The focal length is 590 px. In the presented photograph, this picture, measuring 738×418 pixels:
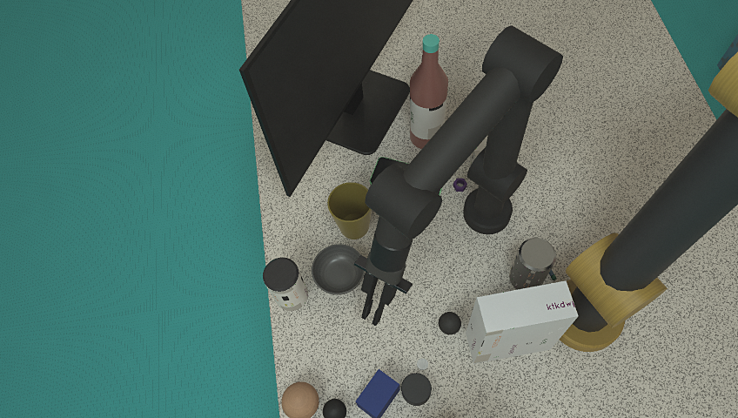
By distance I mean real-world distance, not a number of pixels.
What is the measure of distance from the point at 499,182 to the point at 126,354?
1.611m

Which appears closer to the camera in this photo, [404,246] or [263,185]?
[404,246]

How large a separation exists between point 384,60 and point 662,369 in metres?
0.901

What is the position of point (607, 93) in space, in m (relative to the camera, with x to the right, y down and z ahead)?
(0.547, -0.265, 1.359)

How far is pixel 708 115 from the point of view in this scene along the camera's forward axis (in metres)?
1.316

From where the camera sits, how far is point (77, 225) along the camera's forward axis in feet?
7.718

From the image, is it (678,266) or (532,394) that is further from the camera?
(678,266)

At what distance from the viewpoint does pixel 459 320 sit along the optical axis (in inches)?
43.26

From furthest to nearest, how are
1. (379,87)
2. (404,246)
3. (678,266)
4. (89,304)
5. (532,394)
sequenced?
1. (89,304)
2. (379,87)
3. (678,266)
4. (532,394)
5. (404,246)

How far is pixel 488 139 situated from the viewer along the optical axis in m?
0.978

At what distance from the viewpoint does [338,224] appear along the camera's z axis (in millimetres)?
1167

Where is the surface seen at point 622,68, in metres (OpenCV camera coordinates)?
(0.596, -0.330, 1.390)

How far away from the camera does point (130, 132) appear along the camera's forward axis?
254.8 centimetres

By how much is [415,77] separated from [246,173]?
4.600ft

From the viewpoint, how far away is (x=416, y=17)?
4.932 ft

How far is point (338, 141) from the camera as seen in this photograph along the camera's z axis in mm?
1331

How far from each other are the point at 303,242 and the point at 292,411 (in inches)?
13.79
